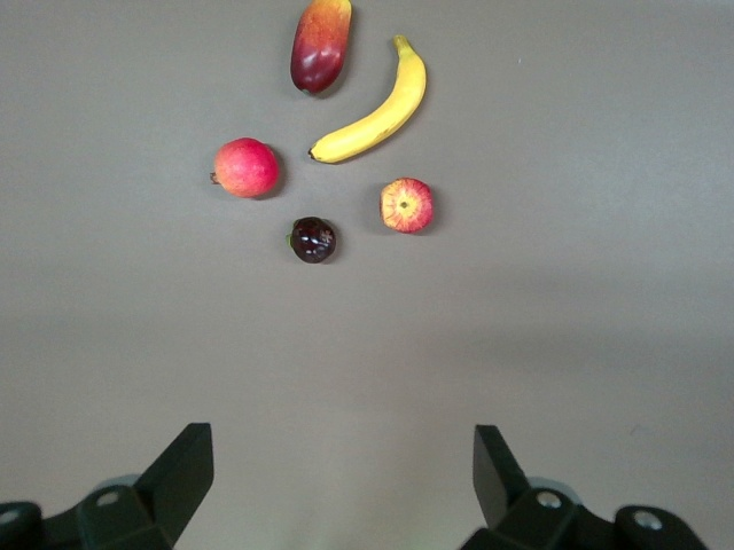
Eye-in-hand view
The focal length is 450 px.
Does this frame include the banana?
yes
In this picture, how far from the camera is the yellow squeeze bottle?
I can't spot any yellow squeeze bottle.
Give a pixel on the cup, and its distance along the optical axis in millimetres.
This photo doesn't show any cup.
